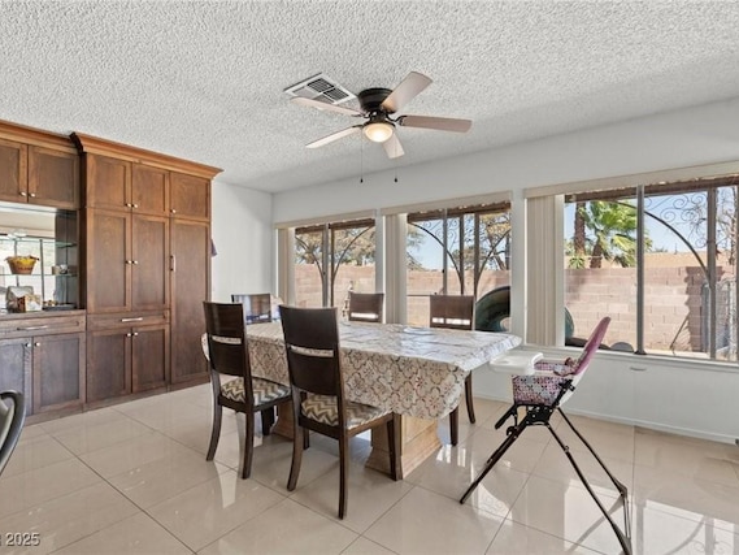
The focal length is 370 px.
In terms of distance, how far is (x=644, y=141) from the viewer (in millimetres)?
2993

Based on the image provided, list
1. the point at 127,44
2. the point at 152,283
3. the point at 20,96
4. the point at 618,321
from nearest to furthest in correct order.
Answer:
the point at 127,44, the point at 20,96, the point at 618,321, the point at 152,283

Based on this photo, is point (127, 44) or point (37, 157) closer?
point (127, 44)

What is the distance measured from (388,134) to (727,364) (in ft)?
9.88

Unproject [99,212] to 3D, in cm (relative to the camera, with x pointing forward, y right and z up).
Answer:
(363, -256, 62)

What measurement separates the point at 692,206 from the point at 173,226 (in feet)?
16.2

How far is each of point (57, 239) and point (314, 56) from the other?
10.7 ft

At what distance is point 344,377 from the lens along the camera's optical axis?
217 centimetres

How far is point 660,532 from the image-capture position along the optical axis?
1758mm

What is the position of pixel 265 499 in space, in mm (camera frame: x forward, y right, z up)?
(2080, -571, -1227)

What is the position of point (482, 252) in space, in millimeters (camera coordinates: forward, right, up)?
(3972, 1223, 267)

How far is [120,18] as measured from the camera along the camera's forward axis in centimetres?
192

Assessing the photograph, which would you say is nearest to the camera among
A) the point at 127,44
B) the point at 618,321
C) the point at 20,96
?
the point at 127,44

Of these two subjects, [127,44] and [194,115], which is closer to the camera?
[127,44]

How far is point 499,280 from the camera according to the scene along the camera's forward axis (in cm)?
386

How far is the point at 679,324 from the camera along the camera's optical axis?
9.70 ft

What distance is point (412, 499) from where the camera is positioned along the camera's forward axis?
6.74ft

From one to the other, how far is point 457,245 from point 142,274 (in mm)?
3357

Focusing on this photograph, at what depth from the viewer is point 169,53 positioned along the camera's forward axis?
7.23 feet

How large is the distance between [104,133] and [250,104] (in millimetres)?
1586

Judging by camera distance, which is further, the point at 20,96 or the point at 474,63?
the point at 20,96

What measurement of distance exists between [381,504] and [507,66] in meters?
2.69

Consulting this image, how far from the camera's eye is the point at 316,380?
200 centimetres
